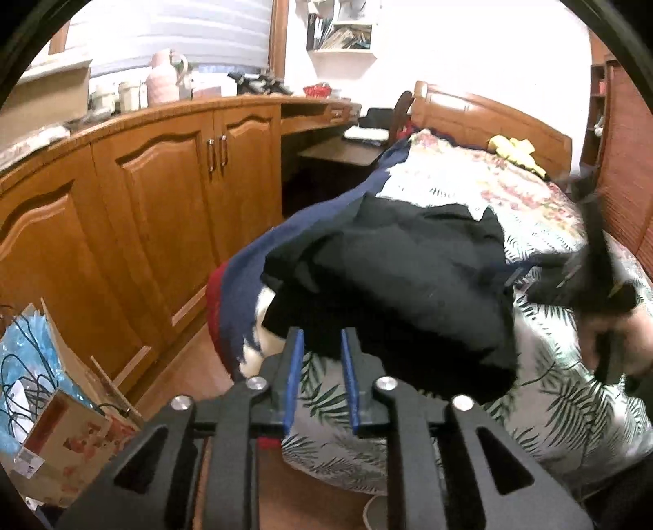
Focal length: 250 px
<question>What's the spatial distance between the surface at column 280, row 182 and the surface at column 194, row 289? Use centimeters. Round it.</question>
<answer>About 60 cm.</answer>
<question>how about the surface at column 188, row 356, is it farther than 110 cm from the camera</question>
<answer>No.</answer>
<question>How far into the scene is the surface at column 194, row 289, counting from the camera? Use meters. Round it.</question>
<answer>About 0.75 m.</answer>
